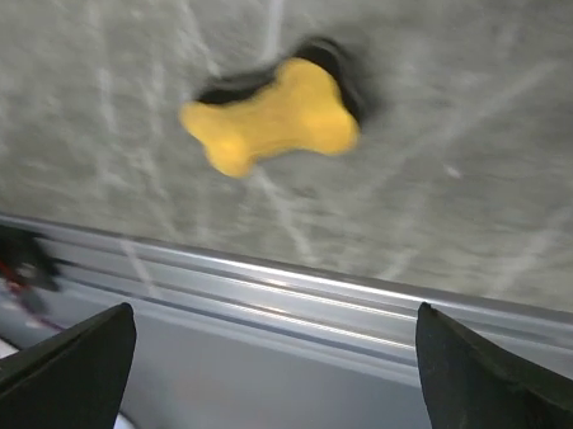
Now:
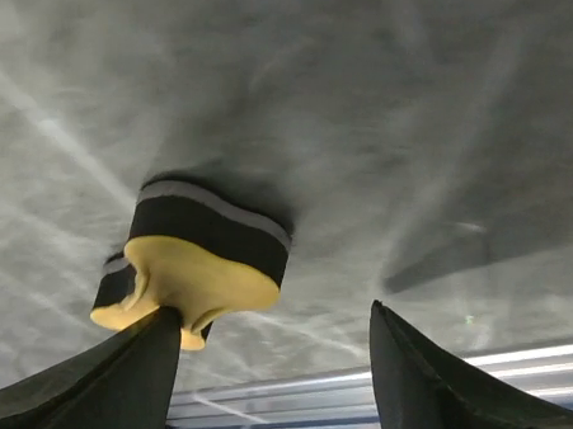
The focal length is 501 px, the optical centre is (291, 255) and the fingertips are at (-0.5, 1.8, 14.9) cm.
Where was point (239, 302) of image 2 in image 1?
[312, 140]
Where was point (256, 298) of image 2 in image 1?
[325, 139]
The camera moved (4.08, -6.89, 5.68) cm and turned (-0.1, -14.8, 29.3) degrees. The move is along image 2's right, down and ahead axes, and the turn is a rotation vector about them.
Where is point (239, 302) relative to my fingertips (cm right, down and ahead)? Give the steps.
Same point in image 1: (312, 140)
Lens distortion: small
Corrected for the turn = (312, 140) rotated by (0.1, 14.8, -29.3) degrees = (378, 107)
Shift in y = 107 - 302 = -195 px
Pixels from centre = 107 - 255 = -148 px
Depth = (focal length * move down - pixels from centre * move ahead) / shift = (501 * (-6.89) - (-148) * 5.68) / (-195) = (-3451.89 - (-840.64)) / (-195) = -2611.25 / (-195) = 13.4 cm
Right of the camera = (x - centre x) * depth / focal length = (239 - 291) * 13.4 / 501 = -1.4 cm
Down from the camera = (y - centre y) * depth / focal length = (302 - 255) * 13.4 / 501 = 1.3 cm
Offset = (right, down, depth) - fingertips = (-1.4, 1.3, 13.4) - (-0.5, 1.8, 14.9) = (-0.9, -0.5, -1.5) cm
Between the fingers? maybe
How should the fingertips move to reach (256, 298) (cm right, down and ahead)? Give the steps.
Same point in image 1: (325, 139)
Lens distortion: small
Corrected for the turn = (325, 139) rotated by (0.1, 14.8, -29.3) degrees = (389, 99)
Shift in y = 99 - 298 = -199 px
Pixels from centre = 99 - 255 = -156 px
Depth = (focal length * move down - pixels from centre * move ahead) / shift = (501 * (-6.89) - (-156) * 5.68) / (-199) = (-3451.89 - (-886.08)) / (-199) = -2565.81 / (-199) = 12.9 cm
Right of the camera = (x - centre x) * depth / focal length = (256 - 291) * 12.9 / 501 = -0.9 cm
Down from the camera = (y - centre y) * depth / focal length = (298 - 255) * 12.9 / 501 = 1.1 cm
Offset = (right, down, depth) - fingertips = (-0.9, 1.1, 12.9) - (-0.5, 1.8, 14.9) = (-0.4, -0.7, -2.0) cm
Between the fingers? no
